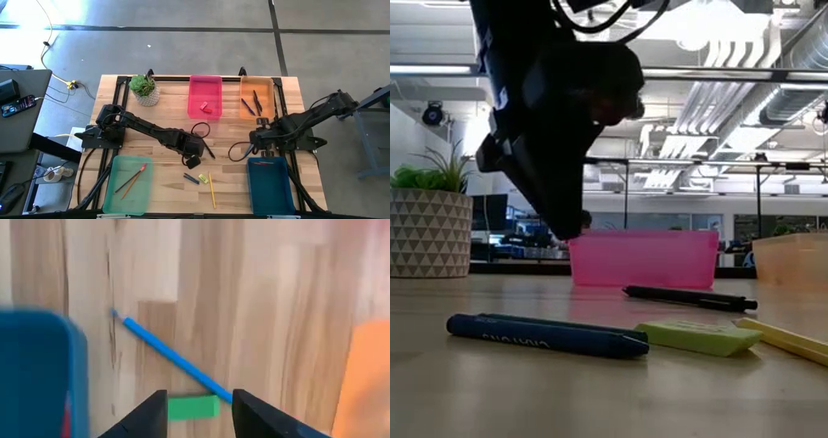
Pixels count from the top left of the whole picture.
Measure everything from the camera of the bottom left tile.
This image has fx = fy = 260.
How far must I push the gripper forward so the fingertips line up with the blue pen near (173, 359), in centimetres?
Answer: 11.4 cm.
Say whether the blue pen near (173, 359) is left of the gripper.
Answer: Yes.
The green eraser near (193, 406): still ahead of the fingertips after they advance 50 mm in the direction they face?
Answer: Yes.
